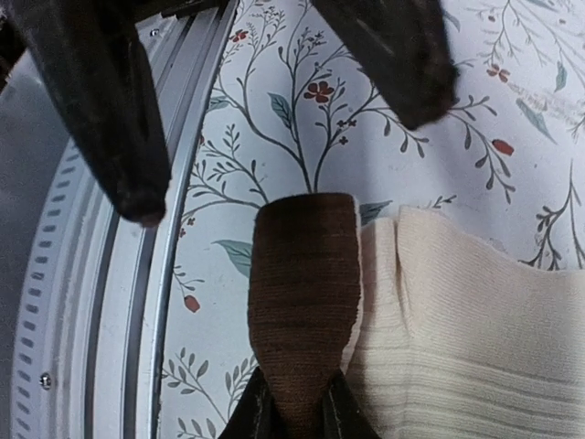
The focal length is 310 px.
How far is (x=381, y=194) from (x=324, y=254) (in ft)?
0.160

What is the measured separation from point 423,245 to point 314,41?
0.477 feet

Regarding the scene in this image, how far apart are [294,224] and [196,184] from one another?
7.6 centimetres

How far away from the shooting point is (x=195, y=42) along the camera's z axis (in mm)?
207

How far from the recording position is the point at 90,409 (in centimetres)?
11.3

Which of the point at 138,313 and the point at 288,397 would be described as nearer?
the point at 288,397

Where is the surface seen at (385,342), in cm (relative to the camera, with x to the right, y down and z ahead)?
(3.0, 4.1, 9.3)

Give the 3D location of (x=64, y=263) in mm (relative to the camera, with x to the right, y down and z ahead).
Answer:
(-137, 28, 150)

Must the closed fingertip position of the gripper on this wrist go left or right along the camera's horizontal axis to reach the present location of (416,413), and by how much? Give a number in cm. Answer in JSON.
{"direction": "right", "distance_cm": 3.9}

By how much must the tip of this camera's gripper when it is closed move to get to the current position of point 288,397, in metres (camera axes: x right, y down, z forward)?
(-0.003, -0.006, -0.022)

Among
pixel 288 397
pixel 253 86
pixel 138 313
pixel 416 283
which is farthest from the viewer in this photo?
pixel 253 86

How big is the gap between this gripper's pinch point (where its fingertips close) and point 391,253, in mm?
52

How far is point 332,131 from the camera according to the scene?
0.142 meters

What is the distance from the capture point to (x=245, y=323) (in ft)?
0.381

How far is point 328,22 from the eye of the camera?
0.249 feet

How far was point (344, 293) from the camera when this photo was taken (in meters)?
0.085

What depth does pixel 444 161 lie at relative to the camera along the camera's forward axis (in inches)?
4.86

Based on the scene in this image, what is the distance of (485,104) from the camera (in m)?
0.129

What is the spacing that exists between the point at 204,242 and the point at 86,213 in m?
0.091

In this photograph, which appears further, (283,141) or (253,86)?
(253,86)

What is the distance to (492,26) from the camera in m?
0.151

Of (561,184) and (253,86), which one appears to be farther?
(253,86)

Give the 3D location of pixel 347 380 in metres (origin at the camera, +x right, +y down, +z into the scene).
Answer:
(0.018, 0.054, 0.093)

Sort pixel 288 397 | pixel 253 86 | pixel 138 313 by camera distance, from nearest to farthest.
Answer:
pixel 288 397 < pixel 138 313 < pixel 253 86

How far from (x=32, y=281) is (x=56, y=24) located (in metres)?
0.196

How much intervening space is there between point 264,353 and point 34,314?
6.64 inches

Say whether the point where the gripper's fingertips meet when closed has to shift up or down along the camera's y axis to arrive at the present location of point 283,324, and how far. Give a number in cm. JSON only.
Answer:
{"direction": "up", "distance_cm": 2.3}
